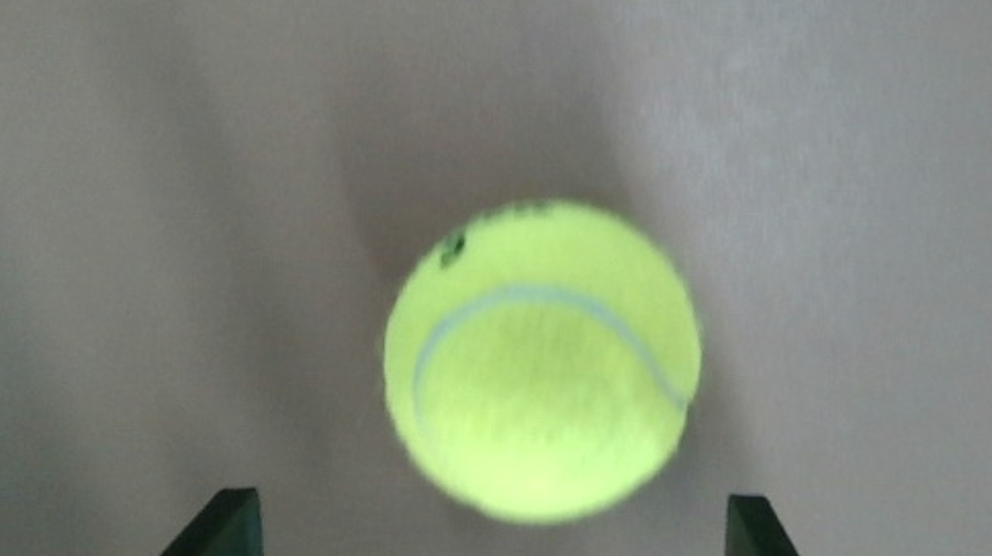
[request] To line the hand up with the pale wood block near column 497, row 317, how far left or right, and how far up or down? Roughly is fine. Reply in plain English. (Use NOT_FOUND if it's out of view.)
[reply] NOT_FOUND
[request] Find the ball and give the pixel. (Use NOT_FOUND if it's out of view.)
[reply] column 543, row 356
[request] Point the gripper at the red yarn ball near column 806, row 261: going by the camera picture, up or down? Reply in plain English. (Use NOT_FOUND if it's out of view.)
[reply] NOT_FOUND
